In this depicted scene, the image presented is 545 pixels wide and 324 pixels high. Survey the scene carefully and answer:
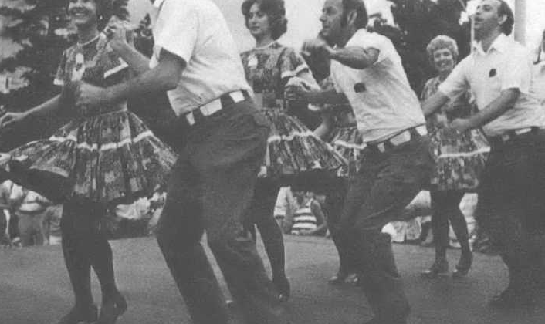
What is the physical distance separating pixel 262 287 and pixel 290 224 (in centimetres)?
652

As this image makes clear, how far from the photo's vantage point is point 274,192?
14.8 feet

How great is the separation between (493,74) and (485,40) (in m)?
0.25

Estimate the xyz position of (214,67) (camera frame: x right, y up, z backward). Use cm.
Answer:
(-22, 36, -287)

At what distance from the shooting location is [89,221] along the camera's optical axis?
3.51 metres

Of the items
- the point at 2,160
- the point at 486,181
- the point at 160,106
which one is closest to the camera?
the point at 2,160

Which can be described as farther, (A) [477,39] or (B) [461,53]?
(B) [461,53]

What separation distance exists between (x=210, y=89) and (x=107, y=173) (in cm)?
86

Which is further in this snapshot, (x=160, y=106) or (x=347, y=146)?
(x=160, y=106)

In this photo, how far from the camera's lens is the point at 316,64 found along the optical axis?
5.20 meters

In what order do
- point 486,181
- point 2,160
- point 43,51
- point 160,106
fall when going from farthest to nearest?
1. point 160,106
2. point 43,51
3. point 486,181
4. point 2,160

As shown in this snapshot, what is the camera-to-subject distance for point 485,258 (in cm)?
634

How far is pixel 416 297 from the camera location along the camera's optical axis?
4.50m

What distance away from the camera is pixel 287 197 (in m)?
9.31

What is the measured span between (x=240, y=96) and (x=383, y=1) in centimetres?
243

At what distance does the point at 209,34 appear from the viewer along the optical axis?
9.27ft

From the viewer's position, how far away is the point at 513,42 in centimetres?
440

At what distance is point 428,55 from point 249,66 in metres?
2.09

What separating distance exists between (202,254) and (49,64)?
9.80 feet

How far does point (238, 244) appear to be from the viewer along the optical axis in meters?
2.76

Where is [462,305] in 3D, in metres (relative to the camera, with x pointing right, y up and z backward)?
(1.06, -0.80, -4.20)

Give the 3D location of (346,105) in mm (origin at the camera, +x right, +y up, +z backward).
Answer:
(504, 384, -5108)

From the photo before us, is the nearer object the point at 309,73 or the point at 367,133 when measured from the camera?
the point at 367,133
